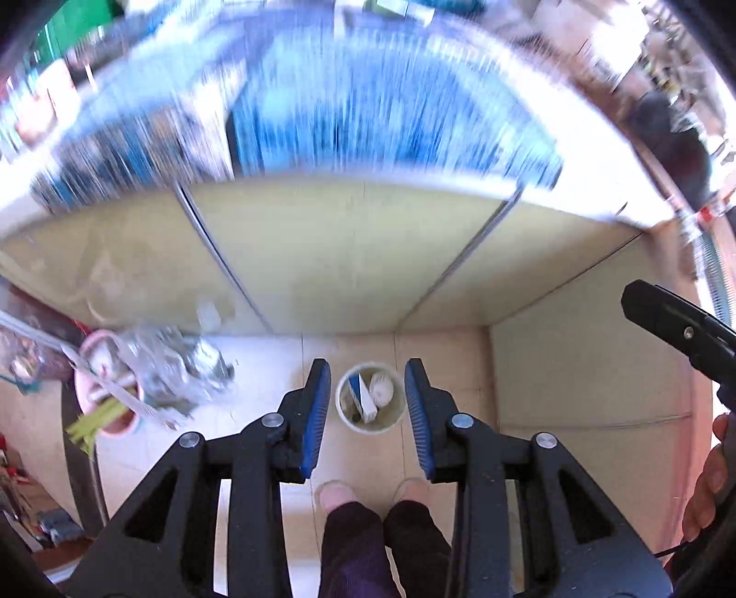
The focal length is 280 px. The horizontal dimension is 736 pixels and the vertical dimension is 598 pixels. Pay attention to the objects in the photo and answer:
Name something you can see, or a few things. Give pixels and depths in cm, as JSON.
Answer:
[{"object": "pale tiled floor", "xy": [258, 369], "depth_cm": 77.5}, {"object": "round bin", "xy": [370, 405], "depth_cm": 65.1}]

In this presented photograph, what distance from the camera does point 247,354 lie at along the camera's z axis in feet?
2.573

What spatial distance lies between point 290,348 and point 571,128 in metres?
0.828

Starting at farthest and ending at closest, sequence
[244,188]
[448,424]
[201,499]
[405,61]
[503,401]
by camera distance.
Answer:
1. [503,401]
2. [244,188]
3. [405,61]
4. [448,424]
5. [201,499]

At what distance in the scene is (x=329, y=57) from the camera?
0.164 meters

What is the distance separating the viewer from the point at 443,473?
0.215ft

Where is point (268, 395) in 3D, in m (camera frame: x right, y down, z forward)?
(-0.293, 0.290, 0.754)

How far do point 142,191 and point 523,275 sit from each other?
59.8cm

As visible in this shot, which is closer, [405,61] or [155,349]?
[405,61]

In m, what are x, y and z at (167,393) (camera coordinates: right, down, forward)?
(-0.543, 0.262, 0.585)

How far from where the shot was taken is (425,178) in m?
0.222

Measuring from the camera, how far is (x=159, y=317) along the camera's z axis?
21.53 inches

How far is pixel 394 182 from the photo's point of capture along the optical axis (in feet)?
0.812

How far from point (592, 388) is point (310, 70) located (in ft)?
2.251

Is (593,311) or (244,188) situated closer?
(244,188)

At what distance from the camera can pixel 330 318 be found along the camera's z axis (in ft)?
2.224

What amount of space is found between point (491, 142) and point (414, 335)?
74.3 centimetres

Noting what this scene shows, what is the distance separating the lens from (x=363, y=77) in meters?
0.156
